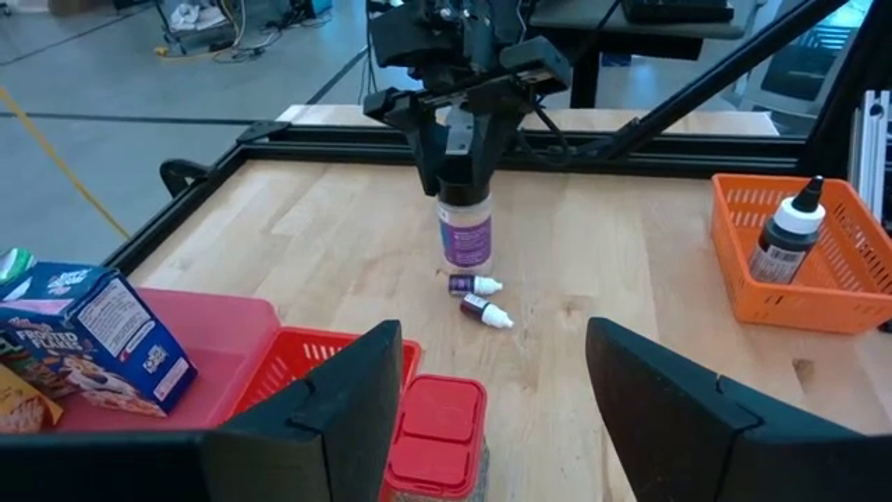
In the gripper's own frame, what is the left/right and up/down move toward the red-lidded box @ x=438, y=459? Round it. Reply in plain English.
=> Go 2 cm left and 12 cm down.
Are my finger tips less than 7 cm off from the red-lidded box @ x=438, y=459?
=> Nope.
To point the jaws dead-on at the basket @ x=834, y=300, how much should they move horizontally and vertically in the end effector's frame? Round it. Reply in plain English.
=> Move the gripper 27 cm right and 9 cm down.
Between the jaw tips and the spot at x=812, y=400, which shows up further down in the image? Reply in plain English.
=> In the image, the spot at x=812, y=400 appears further down.
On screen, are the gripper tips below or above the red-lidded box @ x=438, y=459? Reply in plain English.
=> The gripper tips appear above the red-lidded box @ x=438, y=459 in the 2D image.
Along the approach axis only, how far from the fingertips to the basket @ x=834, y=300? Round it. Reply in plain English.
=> 20 cm from the fingertips.
